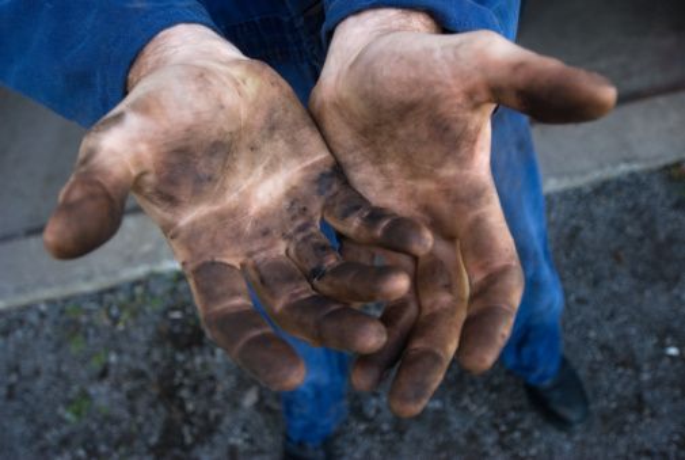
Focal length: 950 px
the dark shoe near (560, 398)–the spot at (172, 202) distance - 117 centimeters
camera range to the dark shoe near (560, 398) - 220 centimeters
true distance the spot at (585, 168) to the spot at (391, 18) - 130 centimeters
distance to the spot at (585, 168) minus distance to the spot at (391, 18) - 114 centimeters
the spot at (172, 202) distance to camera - 142 centimeters
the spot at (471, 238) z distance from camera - 146 centimeters
